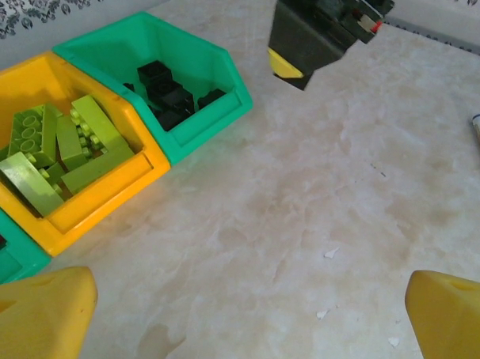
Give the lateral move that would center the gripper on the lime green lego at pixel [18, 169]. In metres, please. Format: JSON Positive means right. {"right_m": -0.182}
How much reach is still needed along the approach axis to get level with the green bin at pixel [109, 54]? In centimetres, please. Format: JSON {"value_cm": 32.1}
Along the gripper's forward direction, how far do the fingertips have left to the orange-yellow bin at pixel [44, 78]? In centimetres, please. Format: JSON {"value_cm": 26.4}
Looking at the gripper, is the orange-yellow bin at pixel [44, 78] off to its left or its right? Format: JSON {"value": "left"}
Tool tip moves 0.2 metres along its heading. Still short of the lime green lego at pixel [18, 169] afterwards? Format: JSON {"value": false}
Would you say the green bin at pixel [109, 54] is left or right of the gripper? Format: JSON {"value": "left"}
